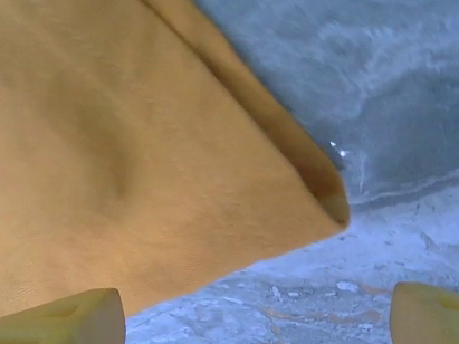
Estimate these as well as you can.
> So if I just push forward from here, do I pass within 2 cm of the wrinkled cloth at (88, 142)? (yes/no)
no
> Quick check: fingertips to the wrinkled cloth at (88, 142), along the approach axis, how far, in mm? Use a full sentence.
In the pointing direction, the distance still to close between the jaws and the wrinkled cloth at (88, 142) is 29 mm.
